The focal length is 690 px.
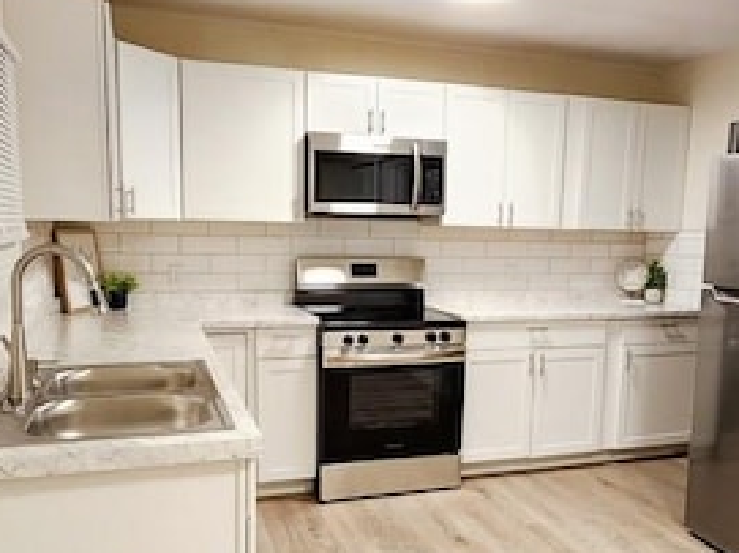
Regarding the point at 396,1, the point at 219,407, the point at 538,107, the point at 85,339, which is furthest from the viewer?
the point at 538,107

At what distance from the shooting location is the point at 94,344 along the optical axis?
7.67 ft

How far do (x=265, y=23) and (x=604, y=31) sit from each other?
1716 mm

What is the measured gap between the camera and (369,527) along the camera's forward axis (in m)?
3.02

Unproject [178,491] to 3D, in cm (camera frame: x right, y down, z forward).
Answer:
(-40, 45, 142)

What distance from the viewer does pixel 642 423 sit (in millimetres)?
3916

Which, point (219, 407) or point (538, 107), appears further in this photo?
point (538, 107)

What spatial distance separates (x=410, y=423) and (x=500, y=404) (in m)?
0.54

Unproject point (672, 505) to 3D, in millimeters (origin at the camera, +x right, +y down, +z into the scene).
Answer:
(1492, 1136, 3332)

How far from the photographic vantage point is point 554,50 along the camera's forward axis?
4.02 meters

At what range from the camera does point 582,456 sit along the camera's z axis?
3862 mm

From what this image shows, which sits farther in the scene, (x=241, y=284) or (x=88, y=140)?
(x=241, y=284)

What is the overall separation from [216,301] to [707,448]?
241 cm

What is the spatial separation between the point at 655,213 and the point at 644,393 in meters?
1.08

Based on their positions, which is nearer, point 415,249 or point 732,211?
point 732,211

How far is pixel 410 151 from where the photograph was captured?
11.5ft

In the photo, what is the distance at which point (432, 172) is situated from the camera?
11.7ft

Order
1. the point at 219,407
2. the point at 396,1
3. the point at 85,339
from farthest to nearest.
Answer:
the point at 396,1 > the point at 85,339 > the point at 219,407

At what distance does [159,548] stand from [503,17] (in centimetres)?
291

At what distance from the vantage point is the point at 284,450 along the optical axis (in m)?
3.28

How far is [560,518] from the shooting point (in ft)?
10.4

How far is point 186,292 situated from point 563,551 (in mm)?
2194

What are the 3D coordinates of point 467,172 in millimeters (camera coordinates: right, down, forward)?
(531, -539, 3770)
